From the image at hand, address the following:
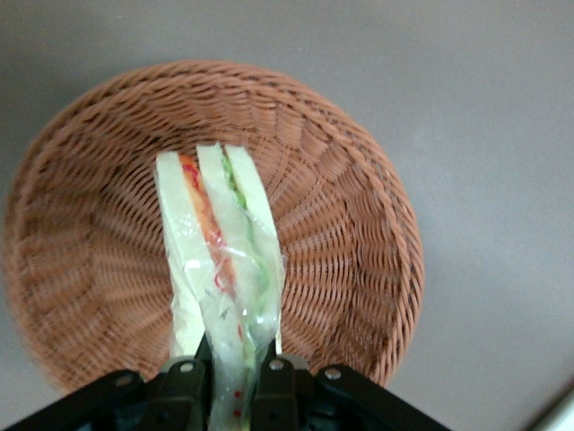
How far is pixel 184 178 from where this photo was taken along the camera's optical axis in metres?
0.14

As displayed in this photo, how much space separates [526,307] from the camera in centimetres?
30.3

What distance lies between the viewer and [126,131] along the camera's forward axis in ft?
0.79

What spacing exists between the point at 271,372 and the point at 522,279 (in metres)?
0.28

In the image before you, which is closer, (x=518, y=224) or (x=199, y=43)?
(x=199, y=43)

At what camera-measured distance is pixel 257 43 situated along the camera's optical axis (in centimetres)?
25.8

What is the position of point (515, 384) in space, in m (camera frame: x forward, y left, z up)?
(0.320, -0.209, -0.152)

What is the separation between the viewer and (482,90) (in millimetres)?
264

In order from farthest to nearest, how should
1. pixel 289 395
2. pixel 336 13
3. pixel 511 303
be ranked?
pixel 511 303
pixel 336 13
pixel 289 395

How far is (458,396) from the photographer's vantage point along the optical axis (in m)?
0.32

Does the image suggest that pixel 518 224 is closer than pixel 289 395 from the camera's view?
No

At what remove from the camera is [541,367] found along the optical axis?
0.32 metres

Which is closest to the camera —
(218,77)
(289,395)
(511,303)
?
(289,395)

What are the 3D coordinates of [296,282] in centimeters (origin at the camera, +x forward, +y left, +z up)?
(28.4, -0.6, -5.1)

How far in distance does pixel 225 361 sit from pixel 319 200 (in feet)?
0.55

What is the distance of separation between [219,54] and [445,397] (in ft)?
1.17

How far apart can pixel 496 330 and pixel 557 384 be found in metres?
0.08

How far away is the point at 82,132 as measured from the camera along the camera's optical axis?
225 millimetres

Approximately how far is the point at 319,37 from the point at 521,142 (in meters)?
0.18

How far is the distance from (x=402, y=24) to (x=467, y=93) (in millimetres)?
72

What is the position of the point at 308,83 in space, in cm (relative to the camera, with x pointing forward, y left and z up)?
(26.3, -1.4, 10.4)

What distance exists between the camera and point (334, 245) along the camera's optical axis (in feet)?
0.90
